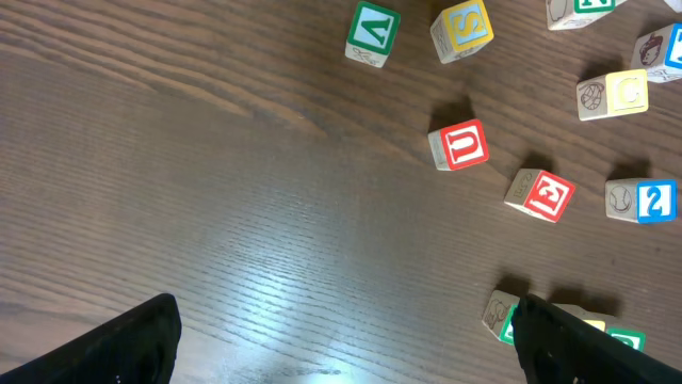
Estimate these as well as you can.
Aiming the tool tip at the cube @ x=375, y=25 without moving forward requires 0.9 in to the right and 2.8 in up.
Ignoring sideways offset, the cube @ x=375, y=25 is ahead of the fingertips along the gripper's axis by 7.4 in.
